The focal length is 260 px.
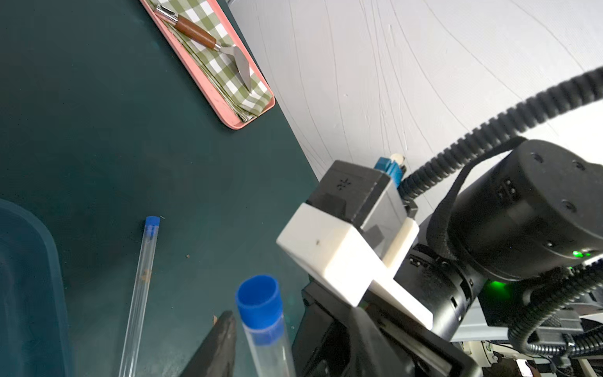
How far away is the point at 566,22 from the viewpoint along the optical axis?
0.451 metres

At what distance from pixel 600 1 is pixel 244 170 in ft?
2.102

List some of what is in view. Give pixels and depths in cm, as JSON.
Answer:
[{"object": "loose tube", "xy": [138, 301], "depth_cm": 28.1}]

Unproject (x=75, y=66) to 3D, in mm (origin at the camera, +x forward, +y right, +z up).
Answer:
(307, -277, 141)

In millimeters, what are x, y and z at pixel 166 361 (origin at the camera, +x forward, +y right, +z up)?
(285, -146, -175)

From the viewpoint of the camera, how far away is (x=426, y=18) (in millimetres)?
530

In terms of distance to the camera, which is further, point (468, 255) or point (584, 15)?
point (584, 15)

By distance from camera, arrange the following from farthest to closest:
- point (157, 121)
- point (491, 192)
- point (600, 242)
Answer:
point (157, 121) > point (491, 192) > point (600, 242)

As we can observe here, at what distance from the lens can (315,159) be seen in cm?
72.4

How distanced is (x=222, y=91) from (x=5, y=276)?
1.278 feet

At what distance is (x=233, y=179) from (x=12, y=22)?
0.312 meters

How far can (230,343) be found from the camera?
0.288 feet

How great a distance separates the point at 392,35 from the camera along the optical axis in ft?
1.848

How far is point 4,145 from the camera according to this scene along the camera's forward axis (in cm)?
23.4

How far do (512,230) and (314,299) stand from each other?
11.2 centimetres

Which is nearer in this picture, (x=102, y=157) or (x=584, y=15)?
(x=102, y=157)

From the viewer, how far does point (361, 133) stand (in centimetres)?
65.4

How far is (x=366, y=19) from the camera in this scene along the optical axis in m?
0.573
